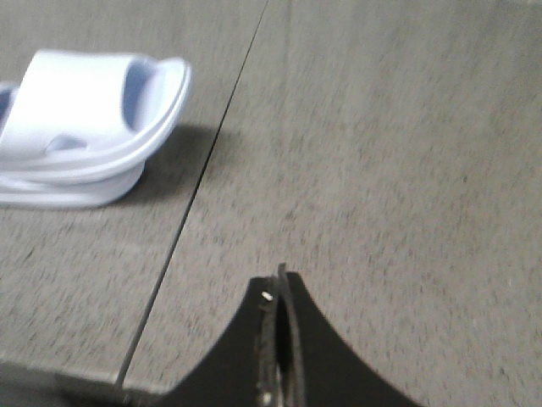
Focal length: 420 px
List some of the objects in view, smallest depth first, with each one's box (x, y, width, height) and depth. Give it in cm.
- white slipper: [0, 50, 191, 135]; 30.4 cm
- white slipper: [0, 164, 144, 45]; 33.1 cm

